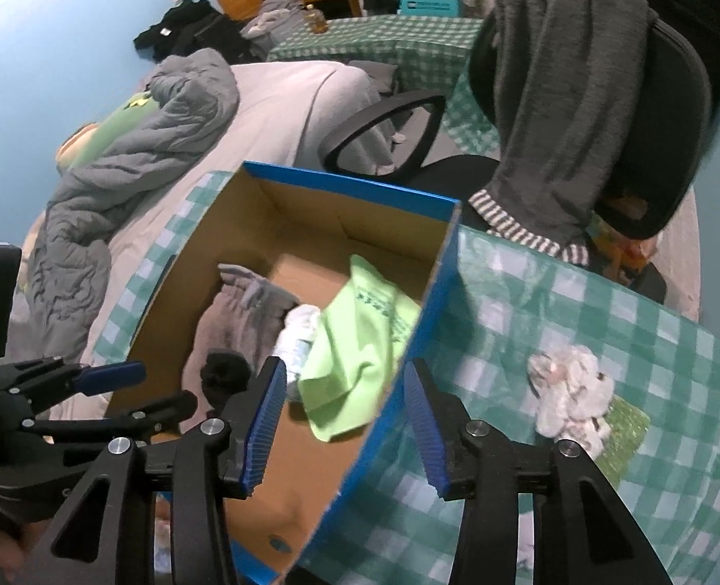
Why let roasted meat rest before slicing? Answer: Resting helps the meat hold on to its juices when it is cut.
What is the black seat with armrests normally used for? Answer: Sitting at a desk
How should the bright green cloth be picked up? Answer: Pinch a raised fold of the fabric and lift it gently.
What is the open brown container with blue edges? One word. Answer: Box
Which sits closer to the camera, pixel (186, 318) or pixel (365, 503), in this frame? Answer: It's pixel (365, 503).
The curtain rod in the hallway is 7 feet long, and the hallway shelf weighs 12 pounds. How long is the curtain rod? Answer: The curtain rod is 7 feet long.
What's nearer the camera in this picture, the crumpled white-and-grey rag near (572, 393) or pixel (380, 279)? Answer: The crumpled white-and-grey rag near (572, 393).
